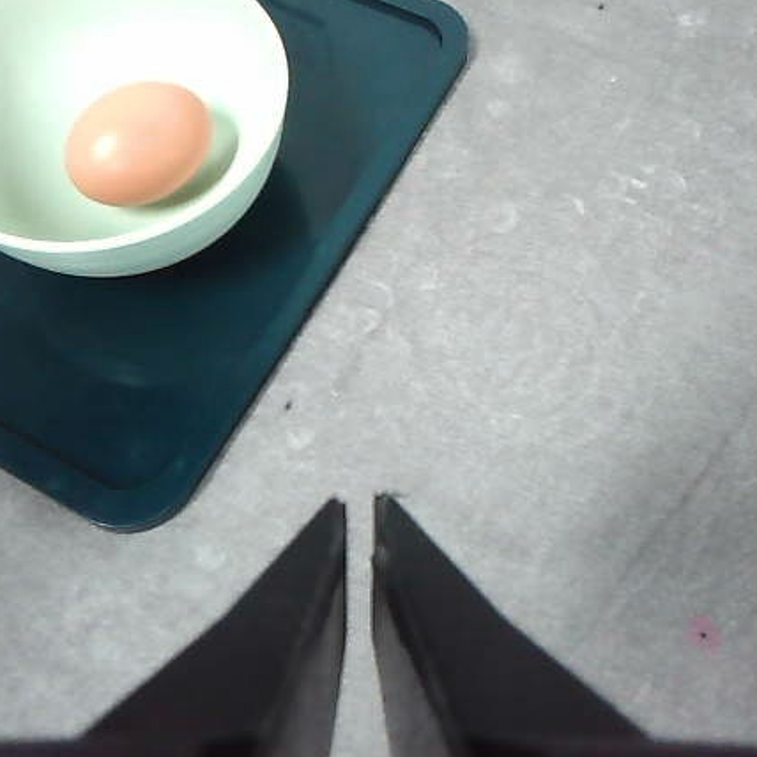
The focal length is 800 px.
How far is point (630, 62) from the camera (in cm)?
35.9
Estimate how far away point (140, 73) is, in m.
0.332
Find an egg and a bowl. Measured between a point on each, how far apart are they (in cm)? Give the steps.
Egg: at (138, 142), depth ≈ 29.0 cm
Bowl: at (7, 105), depth ≈ 31.2 cm
Offset across the image ≈ 6.0 cm
Depth offset = 31.2 − 29.0 = 2.2 cm
Distance = √(offset across the image² + depth offset²) = √(6.0² + 2.2²) = 6.4 cm
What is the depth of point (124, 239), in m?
0.256
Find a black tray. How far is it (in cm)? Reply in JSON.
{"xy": [290, 191], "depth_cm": 33.1}
